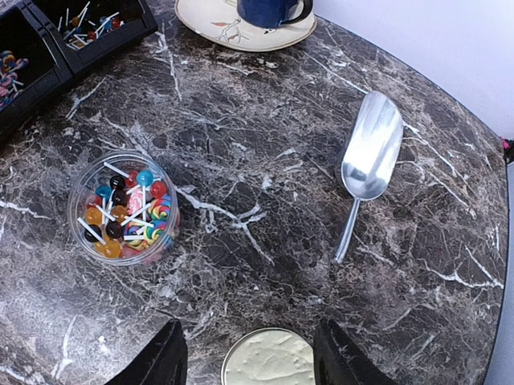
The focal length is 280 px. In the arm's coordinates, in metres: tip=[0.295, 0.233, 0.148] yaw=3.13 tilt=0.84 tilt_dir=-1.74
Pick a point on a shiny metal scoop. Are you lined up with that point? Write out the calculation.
Shiny metal scoop: at (365, 172)
Going straight down, the gripper lands at: (223, 312)
Offset right in the image ≈ 0.129 m
Offset up in the image ≈ 0.123 m
Image right, in the arm's axes = (cos(yaw), sin(yaw)) = (cos(3.13), sin(3.13)) = (-1.000, 0.012)
Image up, in the arm's axes = (-sin(yaw), cos(yaw)) = (-0.012, -1.000)
Move = offset right × image right + offset up × image up = 0.129 × (-1.000, 0.012) + 0.123 × (-0.012, -1.000) = (-0.130, -0.121) m
New position = tip + move = (0.295, 0.233) + (-0.130, -0.121) = (0.165, 0.112) m
Length of the move = √((-0.130)² + (-0.121)²) = 0.178 m
Lined up (within 0.02 m)? 0.178 ≥ 0.02, so no
